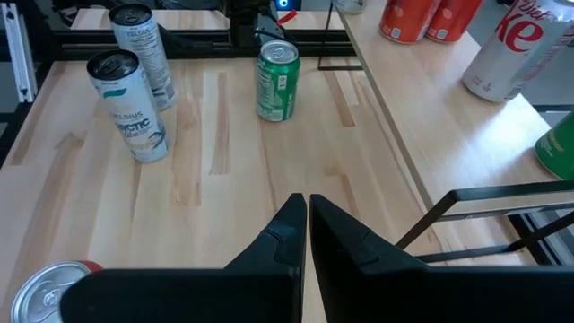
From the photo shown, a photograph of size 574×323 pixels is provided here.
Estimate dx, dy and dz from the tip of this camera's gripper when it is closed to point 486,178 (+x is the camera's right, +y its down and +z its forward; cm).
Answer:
(19.0, 0.1, 17.7)

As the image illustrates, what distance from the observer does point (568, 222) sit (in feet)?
1.084

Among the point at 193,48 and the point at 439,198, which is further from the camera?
the point at 193,48

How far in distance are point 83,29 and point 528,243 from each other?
866 millimetres

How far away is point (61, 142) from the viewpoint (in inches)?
17.31

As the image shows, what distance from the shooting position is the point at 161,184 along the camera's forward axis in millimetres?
415

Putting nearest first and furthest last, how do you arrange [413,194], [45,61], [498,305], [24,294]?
1. [498,305]
2. [24,294]
3. [413,194]
4. [45,61]

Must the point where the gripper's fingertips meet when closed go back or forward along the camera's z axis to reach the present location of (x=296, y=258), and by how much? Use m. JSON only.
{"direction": "back", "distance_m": 0.047}

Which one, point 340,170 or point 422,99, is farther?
point 340,170

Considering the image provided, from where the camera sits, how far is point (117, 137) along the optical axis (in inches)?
17.90

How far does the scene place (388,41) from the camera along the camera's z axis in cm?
41.7

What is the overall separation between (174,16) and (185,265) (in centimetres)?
57.0

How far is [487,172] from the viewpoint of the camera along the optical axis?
291mm

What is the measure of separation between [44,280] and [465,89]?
0.480 metres

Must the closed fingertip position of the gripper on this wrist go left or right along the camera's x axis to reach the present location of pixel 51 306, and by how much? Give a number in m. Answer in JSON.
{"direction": "left", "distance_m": 0.187}

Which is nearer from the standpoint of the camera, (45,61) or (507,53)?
(507,53)

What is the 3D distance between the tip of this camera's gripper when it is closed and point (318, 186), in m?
0.330

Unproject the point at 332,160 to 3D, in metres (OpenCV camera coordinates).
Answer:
(0.075, 0.002, 0.466)

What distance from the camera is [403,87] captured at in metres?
0.359

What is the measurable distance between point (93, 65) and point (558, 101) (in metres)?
2.688

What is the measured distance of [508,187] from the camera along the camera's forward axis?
0.797ft

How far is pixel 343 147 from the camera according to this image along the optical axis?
19.03 inches

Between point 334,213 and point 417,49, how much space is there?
40.5 centimetres

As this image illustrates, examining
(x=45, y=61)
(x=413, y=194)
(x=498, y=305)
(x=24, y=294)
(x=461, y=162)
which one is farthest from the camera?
(x=45, y=61)

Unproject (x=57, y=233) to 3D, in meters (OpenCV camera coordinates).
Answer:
(-0.285, 0.094, 0.361)

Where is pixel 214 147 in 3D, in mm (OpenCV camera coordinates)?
(-111, -17, 460)

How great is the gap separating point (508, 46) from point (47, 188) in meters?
0.592
